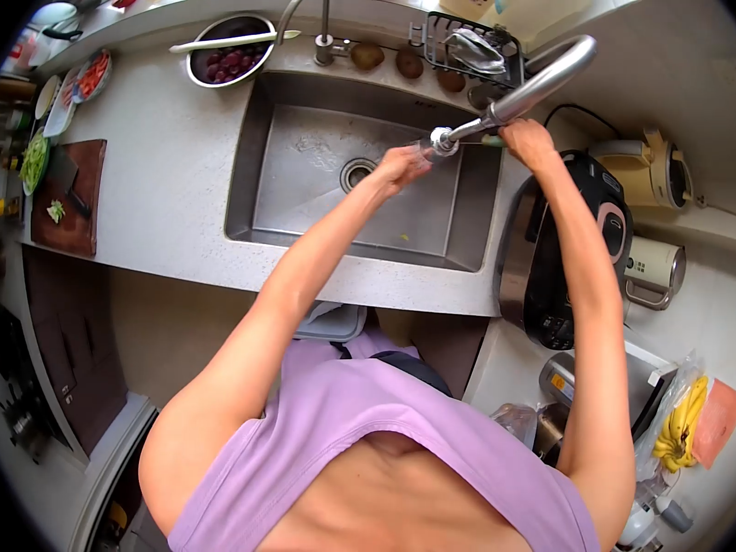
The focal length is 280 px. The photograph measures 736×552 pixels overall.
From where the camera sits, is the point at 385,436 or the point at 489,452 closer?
the point at 489,452

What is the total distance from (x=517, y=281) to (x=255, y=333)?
0.422 metres

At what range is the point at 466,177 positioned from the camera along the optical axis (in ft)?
2.481

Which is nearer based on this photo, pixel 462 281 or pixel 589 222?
pixel 589 222

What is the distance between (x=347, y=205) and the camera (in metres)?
0.399

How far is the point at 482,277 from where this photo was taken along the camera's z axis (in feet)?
1.949

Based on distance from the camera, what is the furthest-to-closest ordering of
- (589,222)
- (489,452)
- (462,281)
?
(462,281) > (589,222) > (489,452)

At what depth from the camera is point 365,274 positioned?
21.81 inches

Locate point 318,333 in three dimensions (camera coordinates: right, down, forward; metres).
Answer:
(-0.124, 0.144, 0.687)

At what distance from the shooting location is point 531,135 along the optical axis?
1.136 ft

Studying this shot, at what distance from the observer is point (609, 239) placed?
0.353m

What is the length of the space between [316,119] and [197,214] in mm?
404

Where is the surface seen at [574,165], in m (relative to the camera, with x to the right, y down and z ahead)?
(0.369, -0.197, 0.378)

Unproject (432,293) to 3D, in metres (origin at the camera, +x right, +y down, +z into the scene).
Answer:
(0.136, 0.038, 0.587)

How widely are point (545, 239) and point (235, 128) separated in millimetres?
593

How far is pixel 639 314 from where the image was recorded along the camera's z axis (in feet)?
1.921

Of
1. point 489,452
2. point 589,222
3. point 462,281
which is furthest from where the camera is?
point 462,281

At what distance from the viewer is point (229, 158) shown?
456 millimetres

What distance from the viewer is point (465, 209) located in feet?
2.559

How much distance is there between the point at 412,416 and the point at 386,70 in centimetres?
59.3

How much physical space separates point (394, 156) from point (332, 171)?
302 mm

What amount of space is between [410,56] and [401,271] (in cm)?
43.5
